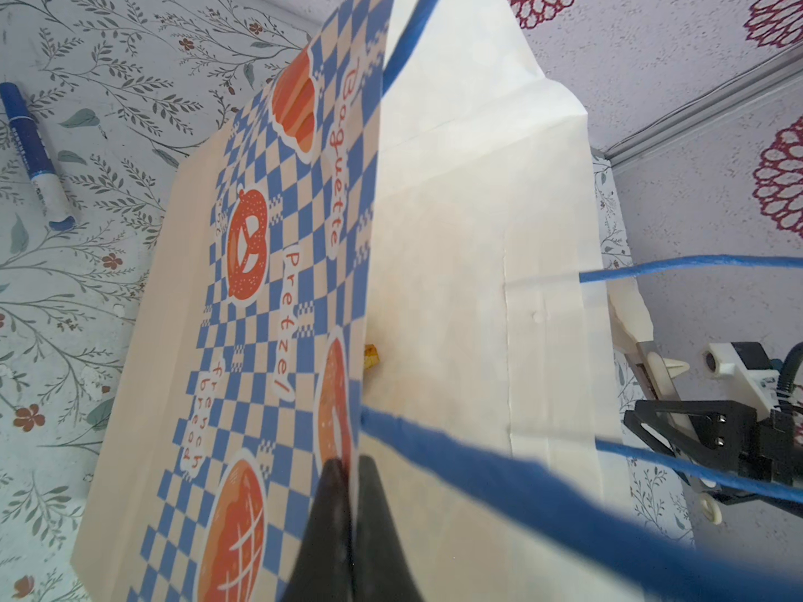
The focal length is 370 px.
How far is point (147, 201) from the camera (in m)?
0.359
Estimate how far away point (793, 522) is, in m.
0.532
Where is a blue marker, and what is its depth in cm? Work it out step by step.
Position in the image: (24, 125)
Opposite edges: (4, 82), (65, 230)
Span in the image = √((65 − 4)² + (230 − 82)²) = 160 px
Physical span ≈ 13.6 cm
Depth = focal length × physical span ÷ span in the image = 370 × 13.6 ÷ 160 = 31.4 cm
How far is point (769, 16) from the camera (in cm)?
52.6
